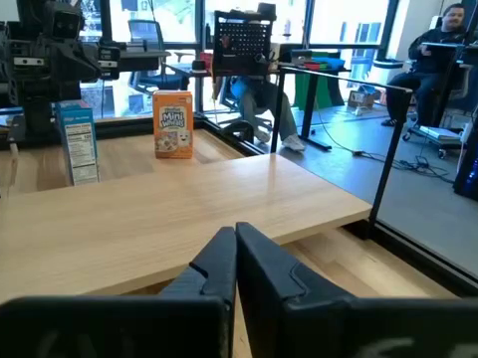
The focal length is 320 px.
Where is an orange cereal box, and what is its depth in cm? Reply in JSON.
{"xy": [172, 100], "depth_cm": 58.3}
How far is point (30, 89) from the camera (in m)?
0.610
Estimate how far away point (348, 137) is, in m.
3.679
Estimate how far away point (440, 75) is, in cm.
328.2
